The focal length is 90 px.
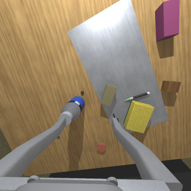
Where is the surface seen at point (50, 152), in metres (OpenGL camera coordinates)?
(-0.198, -0.251, -0.397)

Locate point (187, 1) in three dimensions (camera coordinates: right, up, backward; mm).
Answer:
(250, 255, -244)

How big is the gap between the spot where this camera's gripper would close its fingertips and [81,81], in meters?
0.214

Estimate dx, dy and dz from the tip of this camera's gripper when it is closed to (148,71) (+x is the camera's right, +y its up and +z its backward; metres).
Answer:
(0.181, 0.111, -0.172)

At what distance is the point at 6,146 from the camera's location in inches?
63.91

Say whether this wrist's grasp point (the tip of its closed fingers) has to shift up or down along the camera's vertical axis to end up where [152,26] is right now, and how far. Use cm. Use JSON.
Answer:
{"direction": "up", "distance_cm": 23.6}

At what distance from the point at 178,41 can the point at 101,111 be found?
12.77 inches

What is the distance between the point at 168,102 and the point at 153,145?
185mm

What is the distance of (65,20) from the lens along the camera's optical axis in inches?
10.69

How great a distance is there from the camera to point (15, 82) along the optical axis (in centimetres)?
32.9

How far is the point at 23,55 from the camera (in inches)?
11.96

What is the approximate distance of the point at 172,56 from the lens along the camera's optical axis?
27.9cm

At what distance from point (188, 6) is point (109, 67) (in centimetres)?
26.4

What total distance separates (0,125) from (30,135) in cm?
13.4

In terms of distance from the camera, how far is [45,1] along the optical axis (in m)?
0.263

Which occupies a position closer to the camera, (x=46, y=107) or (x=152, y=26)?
(x=152, y=26)

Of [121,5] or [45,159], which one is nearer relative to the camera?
[121,5]

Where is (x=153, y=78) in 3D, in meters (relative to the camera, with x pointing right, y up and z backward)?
(0.192, 0.055, -0.297)

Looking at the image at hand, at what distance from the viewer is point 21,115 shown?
36.0 centimetres

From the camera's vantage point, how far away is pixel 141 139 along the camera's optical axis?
0.355 metres

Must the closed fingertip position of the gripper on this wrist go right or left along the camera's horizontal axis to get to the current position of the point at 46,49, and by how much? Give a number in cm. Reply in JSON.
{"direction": "left", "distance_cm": 15.2}

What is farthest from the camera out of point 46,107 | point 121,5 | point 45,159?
point 45,159

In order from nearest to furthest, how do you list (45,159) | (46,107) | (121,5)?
(121,5) → (46,107) → (45,159)

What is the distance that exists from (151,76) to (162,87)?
0.050 metres

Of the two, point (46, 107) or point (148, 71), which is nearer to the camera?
point (148, 71)

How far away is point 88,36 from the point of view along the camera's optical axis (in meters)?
0.278

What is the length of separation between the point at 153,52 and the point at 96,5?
8.58 inches
